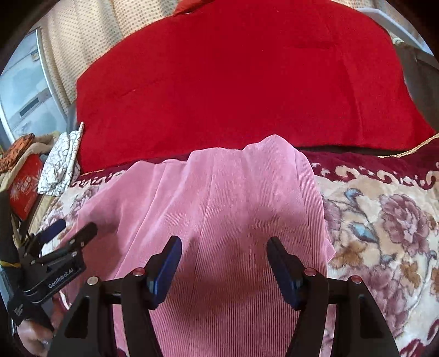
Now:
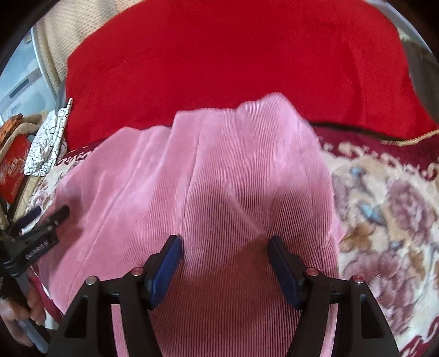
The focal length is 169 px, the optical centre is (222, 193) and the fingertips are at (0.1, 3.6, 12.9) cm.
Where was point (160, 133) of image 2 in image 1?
[173, 167]
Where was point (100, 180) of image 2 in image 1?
[121, 209]
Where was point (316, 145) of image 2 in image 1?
[312, 175]
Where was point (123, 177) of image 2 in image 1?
[143, 208]
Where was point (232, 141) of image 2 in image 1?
[239, 178]
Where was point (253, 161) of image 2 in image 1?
[257, 196]
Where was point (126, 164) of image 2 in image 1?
[144, 196]
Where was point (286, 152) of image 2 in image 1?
[285, 186]
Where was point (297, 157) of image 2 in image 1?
[295, 188]
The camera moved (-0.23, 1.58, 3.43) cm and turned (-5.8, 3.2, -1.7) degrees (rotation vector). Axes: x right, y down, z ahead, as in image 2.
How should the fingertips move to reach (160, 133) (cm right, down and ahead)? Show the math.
Same point in image 1: (173, 167)
Lens distortion: too large to triangulate
Depth ≈ 20.3 cm
Right of the camera ≈ -8.2 cm
Down from the camera ≈ -8.0 cm
Offset = (right, down, depth) − fingertips = (-8.2, -8.0, 20.3) − (0.1, 3.6, 12.9) = (-8.3, -11.6, 7.4) cm
If I closed now, would that point be between the fingertips? no
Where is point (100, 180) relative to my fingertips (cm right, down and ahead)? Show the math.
Same point in image 1: (121, 209)
Lens distortion: too large to triangulate
Depth ≈ 17.2 cm
Right of the camera ≈ -15.6 cm
Down from the camera ≈ -1.7 cm
Offset = (right, down, depth) − fingertips = (-15.6, -1.7, 17.2) − (0.1, 3.6, 12.9) = (-15.7, -5.3, 4.3) cm
If I closed now, would that point be between the fingertips? no
